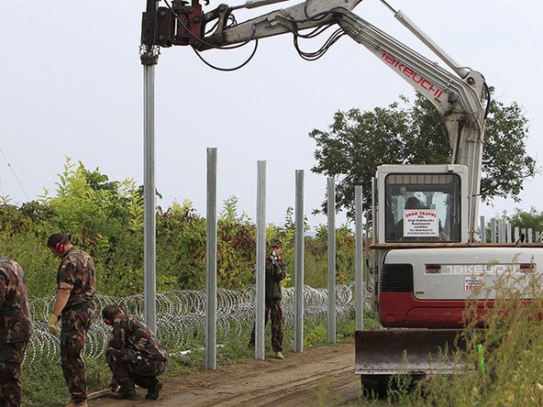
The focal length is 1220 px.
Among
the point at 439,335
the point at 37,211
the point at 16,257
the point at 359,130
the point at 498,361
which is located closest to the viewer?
the point at 498,361

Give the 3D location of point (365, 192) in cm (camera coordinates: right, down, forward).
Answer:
(376, -42, 4885)

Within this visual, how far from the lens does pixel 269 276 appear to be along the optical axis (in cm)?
2176

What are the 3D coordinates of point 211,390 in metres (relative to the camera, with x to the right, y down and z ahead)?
(-0.82, 2.55, 16.52)

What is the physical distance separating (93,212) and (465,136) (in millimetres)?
6788

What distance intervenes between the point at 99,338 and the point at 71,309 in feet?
18.1

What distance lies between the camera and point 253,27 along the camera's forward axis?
2009 centimetres

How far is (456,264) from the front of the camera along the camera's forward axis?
1449 cm

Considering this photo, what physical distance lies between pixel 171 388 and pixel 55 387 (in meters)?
1.85

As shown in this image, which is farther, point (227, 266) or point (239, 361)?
point (227, 266)

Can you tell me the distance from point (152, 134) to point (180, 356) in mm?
3892

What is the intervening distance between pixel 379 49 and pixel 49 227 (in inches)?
250

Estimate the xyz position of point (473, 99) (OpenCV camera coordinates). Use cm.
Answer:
(314, -162, 1902)

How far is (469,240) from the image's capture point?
17.1m

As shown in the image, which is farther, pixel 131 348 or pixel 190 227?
pixel 190 227

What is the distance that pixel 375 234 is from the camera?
16.5m

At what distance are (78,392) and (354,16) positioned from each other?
865 cm

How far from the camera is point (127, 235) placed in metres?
22.0

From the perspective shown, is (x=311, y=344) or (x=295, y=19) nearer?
(x=295, y=19)

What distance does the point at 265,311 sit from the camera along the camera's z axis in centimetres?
2227

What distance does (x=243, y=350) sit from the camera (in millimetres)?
21572

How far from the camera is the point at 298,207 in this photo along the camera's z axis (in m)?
21.8

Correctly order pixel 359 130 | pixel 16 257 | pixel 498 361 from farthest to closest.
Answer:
pixel 359 130
pixel 16 257
pixel 498 361
